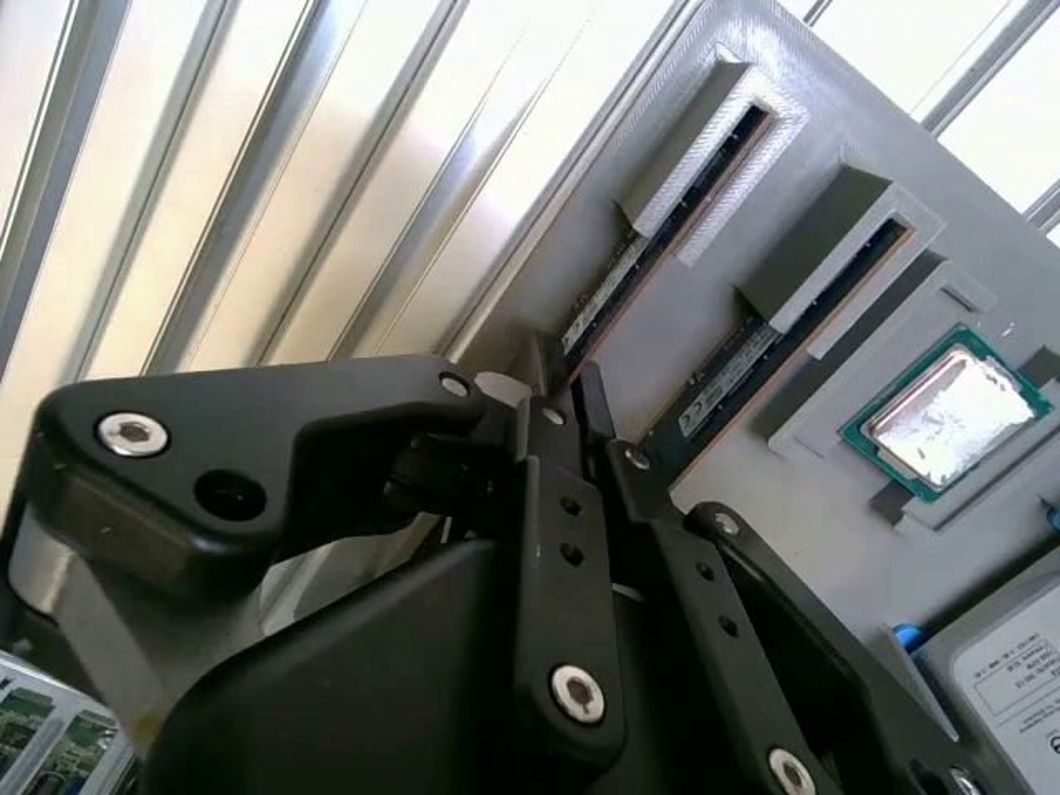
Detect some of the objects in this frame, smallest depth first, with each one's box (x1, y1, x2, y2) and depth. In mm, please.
- green CPU processor: [843, 325, 1053, 502], 156 mm
- green circuit board: [28, 711, 118, 795], 197 mm
- blue plastic part: [893, 623, 928, 653], 207 mm

